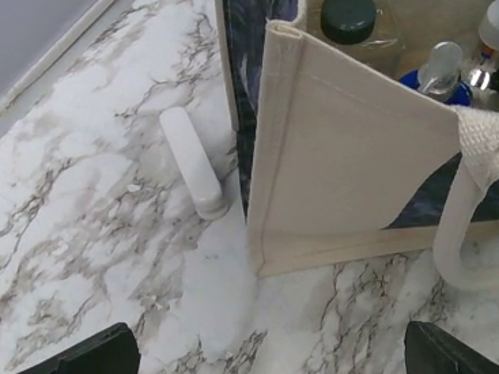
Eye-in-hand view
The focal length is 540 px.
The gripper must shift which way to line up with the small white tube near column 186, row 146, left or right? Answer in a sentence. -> With respect to the fingers, the small white tube near column 186, row 146 is located on the left.
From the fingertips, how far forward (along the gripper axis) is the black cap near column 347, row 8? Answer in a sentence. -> The remaining forward travel before the fingers are even with the black cap near column 347, row 8 is 26.4 cm.
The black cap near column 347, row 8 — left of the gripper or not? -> no
